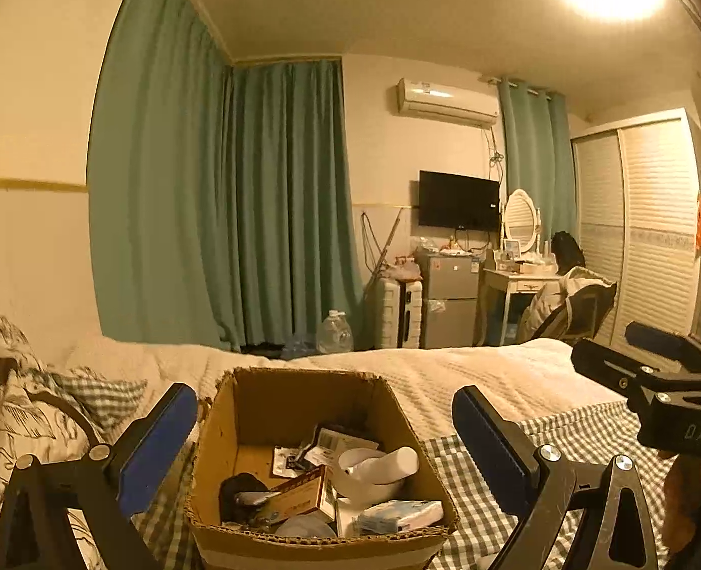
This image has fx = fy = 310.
Please report the distance between the lens and the spot at pixel (458, 497). Tell me briefly.

Around 0.36 m.

Where along the depth axis is the spot at pixel (276, 67), counting from the camera? Tell me briefly.

About 2.09 m from the camera.

The spot at pixel (538, 120) or the spot at pixel (325, 349), farther from camera? Answer in a sentence.

The spot at pixel (538, 120) is further away.

Find the distance between the spot at pixel (276, 67) and the spot at pixel (315, 190). Tell me briefly.

Approximately 1.17 m.

Would you say the spot at pixel (293, 138) sits under 4 m away from the camera?

Yes.

